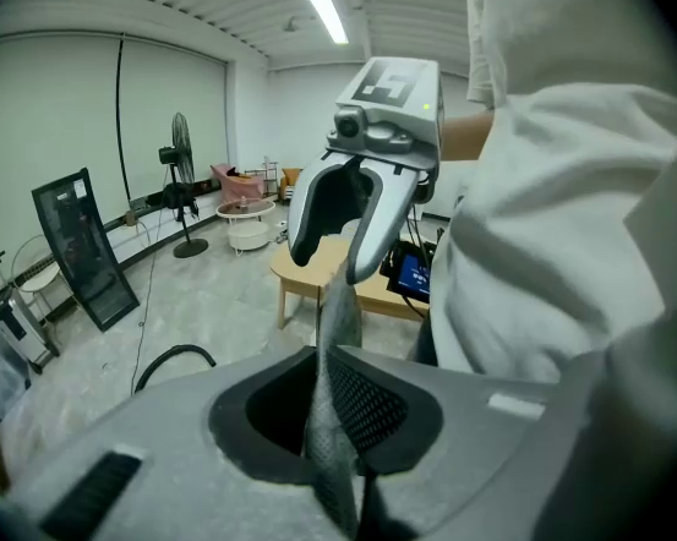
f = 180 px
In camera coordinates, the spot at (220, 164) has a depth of 7.3 ft.
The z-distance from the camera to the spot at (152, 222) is 4.9 ft.
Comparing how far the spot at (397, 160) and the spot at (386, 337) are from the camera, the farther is the spot at (386, 337).
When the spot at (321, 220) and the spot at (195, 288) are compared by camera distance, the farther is the spot at (195, 288).
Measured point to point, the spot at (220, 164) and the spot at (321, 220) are 10.3 ft apart.
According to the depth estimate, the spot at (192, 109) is 5.1 ft from the camera.
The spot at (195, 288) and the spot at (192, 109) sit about 8.4 ft from each other.
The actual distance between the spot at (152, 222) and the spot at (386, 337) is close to 8.8 ft.
